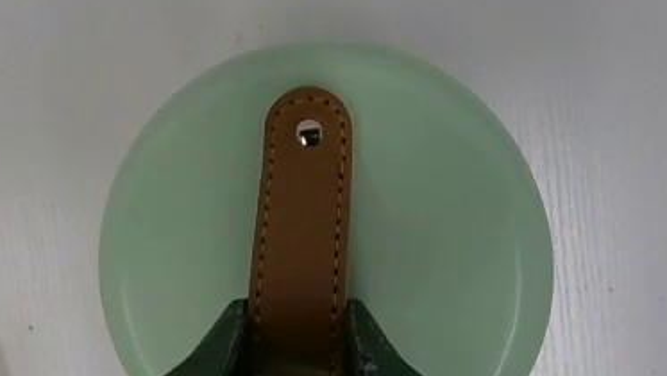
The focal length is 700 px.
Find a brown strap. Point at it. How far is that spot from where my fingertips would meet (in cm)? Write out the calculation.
Where the fingertips would meet: pixel (297, 309), depth ≈ 14.9 cm
Brown strap: pixel (297, 296), depth ≈ 13.9 cm
Ahead = object depth − fingertip depth = 13.9 − 14.9 = -1.0 cm
Right of the fingertips ≈ 0.0 cm
Down from the fingertips ≈ -0.4 cm
Total distance = √(ahead² + right² + down²) = √((-1.0)² + 0.0² + (-0.4)²) = 1.1 cm
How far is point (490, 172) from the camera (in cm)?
15.0
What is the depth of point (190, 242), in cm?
15.8
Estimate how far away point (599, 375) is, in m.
0.33
